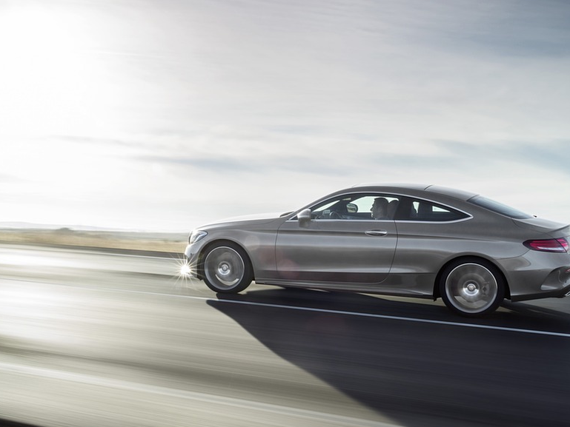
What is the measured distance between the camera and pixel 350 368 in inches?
227

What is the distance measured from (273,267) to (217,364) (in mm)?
3503

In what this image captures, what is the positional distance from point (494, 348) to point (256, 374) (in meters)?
2.55

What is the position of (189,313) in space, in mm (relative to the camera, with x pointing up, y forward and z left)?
(-1179, 8157, 1127)

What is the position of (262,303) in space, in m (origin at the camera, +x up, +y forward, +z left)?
(-1.16, 9.01, 0.29)

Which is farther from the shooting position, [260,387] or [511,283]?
[511,283]

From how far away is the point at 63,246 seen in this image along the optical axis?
1917 centimetres

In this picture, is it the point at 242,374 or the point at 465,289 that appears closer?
the point at 242,374

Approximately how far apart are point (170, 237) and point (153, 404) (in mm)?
25687

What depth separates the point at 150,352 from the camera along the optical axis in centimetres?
611

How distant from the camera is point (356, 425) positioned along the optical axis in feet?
14.3

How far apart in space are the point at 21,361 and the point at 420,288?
15.7 ft

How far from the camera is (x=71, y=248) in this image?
60.5 feet

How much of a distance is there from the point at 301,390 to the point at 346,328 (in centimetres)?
238

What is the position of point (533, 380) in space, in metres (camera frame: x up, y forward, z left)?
(-1.33, 5.60, -1.97)

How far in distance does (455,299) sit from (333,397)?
384 centimetres

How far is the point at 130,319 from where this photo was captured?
7685 millimetres

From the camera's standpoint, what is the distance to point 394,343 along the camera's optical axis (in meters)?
6.79

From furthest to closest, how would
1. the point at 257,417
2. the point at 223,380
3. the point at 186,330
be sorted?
the point at 186,330, the point at 223,380, the point at 257,417

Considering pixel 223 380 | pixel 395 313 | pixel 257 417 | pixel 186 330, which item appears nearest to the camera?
pixel 257 417

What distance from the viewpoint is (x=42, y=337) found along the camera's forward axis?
658 cm

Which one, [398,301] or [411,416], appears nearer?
[411,416]

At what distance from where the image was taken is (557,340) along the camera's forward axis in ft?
23.6
